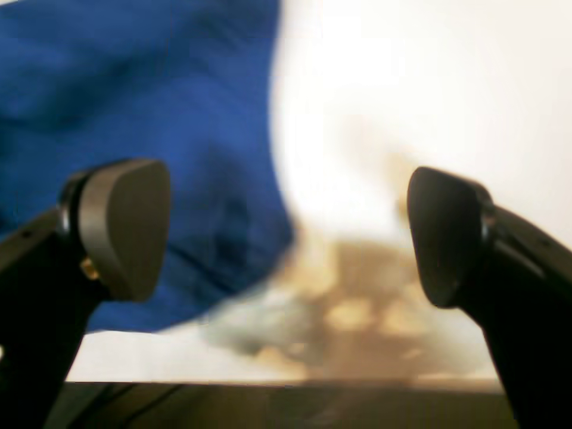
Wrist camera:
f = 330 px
Seen from the camera, point (177,251) lies at a depth of 20.3 centimeters.
Point (207,343) and point (262,47) differ in depth, and the closer of them is point (262,47).
In camera coordinates, point (466,336) has a depth of 18.8 centimeters.
Between point (30,136) and point (400,68), the more distant from the lens is point (30,136).
The distance of point (177,251) from point (262,47) is about 13.0 centimeters.
The camera is separated from point (301,205) by 19.0 centimeters.
The distance of point (466,336) from point (207,343) is about 15.7 centimeters.
